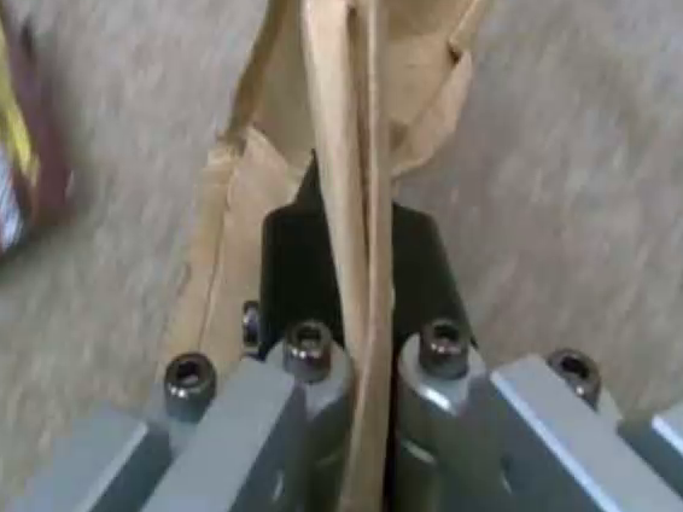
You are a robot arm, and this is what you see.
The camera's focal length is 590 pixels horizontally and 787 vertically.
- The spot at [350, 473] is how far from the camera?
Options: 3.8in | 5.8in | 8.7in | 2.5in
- 3.8in
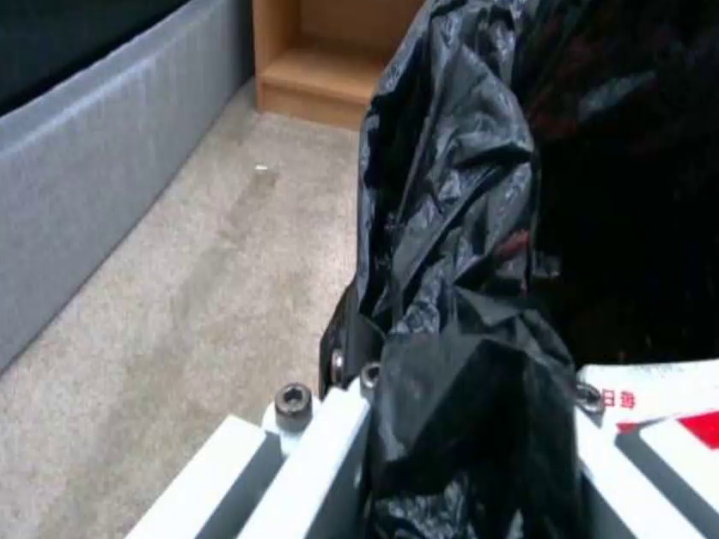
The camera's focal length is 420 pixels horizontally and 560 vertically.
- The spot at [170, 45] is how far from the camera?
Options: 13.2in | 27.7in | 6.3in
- 27.7in
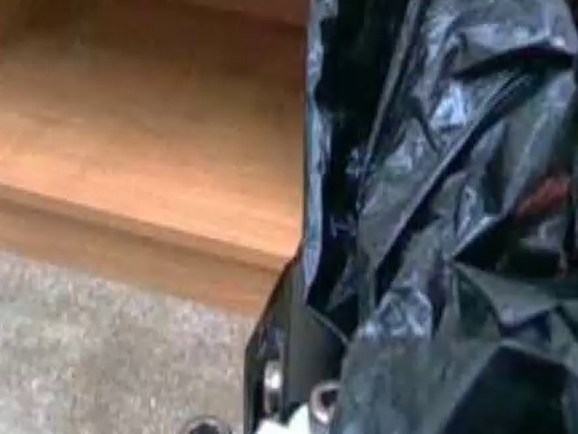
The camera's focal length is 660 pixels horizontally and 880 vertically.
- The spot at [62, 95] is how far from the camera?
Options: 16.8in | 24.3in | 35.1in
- 24.3in
